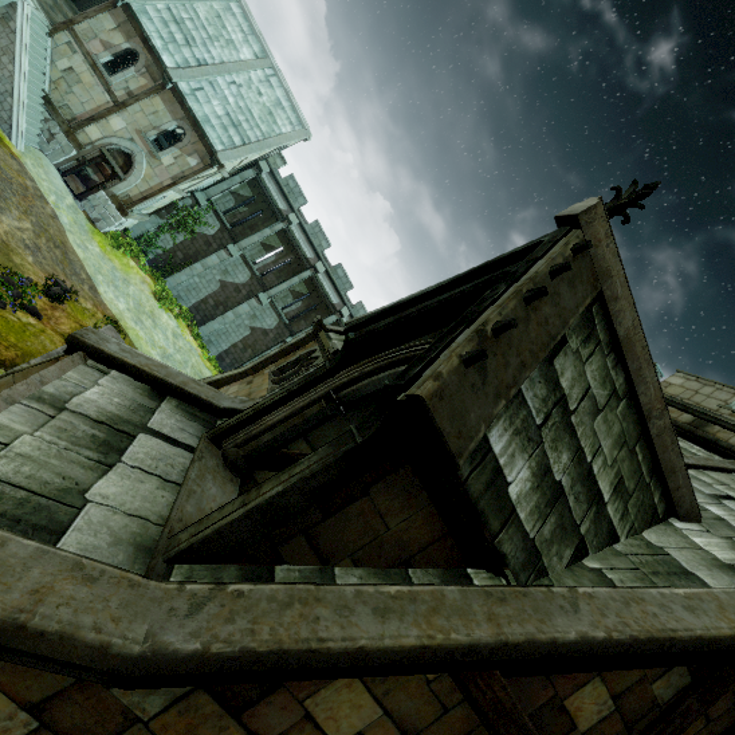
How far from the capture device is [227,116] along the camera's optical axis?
24.1 m

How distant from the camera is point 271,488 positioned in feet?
12.2

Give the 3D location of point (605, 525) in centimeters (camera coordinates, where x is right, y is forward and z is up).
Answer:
(291, 516, -191)

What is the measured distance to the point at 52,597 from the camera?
2.72m

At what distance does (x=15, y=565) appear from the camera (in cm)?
277

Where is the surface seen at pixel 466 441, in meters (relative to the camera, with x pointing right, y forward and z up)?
(0.82, 3.54, -0.61)

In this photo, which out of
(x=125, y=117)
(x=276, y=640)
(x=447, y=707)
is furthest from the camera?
(x=125, y=117)

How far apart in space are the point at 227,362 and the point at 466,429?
29.5 meters

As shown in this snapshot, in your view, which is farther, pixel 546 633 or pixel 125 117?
pixel 125 117

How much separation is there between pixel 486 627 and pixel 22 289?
1722 cm

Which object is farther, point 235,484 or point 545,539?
point 235,484

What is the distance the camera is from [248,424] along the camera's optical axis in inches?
232

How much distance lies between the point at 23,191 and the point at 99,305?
17.7ft

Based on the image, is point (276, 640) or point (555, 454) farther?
point (555, 454)

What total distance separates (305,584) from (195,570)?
92cm

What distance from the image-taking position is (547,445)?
14.6 feet

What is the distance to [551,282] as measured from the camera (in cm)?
436

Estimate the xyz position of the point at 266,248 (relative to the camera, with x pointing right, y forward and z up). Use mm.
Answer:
(-6952, 29896, 8320)

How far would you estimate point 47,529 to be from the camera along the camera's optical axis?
11.1 feet

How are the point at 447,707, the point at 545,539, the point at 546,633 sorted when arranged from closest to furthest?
1. the point at 546,633
2. the point at 447,707
3. the point at 545,539

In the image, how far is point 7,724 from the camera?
2.92 m

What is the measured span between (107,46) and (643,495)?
1145 inches

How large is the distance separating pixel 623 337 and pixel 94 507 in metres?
5.88
